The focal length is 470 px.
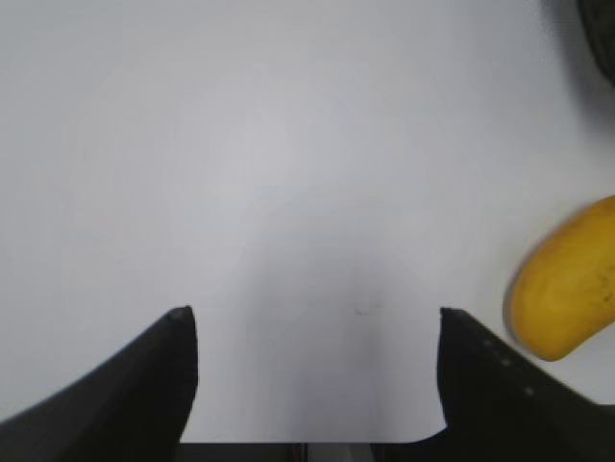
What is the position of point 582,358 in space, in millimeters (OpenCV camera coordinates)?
(172, 89, 301)

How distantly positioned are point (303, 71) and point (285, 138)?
49 millimetres

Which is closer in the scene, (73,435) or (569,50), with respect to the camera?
(73,435)

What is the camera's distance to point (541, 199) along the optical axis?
32.2 cm

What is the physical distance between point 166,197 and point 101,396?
0.253 metres

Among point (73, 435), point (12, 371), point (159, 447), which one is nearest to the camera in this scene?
point (73, 435)

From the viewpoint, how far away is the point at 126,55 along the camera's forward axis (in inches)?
13.05

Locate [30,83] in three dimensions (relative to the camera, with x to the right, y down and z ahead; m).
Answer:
(-0.193, -0.093, 0.329)

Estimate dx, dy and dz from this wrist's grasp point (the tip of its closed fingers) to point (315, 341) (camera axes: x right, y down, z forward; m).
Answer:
(0.001, 0.048, 0.188)

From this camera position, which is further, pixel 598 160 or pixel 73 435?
pixel 598 160

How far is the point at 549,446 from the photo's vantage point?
0.068 meters

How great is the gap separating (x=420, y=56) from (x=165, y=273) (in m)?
0.230

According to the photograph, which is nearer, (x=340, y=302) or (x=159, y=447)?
(x=159, y=447)

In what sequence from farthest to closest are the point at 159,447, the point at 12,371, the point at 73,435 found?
the point at 12,371 → the point at 159,447 → the point at 73,435

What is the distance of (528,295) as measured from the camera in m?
0.277

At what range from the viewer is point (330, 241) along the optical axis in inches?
12.45

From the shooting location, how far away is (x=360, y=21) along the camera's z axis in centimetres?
33.8

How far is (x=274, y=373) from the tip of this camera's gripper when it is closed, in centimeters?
19.9

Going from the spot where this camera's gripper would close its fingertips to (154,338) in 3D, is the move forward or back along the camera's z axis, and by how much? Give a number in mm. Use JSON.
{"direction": "back", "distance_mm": 22}

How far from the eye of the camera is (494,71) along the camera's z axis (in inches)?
13.12

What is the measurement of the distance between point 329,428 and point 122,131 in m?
0.240

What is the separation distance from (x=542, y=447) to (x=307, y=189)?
25.9 centimetres

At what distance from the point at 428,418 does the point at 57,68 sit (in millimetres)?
341

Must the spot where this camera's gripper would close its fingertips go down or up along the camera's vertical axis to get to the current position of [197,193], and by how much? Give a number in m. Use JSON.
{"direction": "up", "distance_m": 0.049}

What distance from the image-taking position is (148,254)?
1.032 feet

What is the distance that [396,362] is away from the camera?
306mm

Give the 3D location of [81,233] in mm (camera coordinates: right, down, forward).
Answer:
(-153, 10, 316)
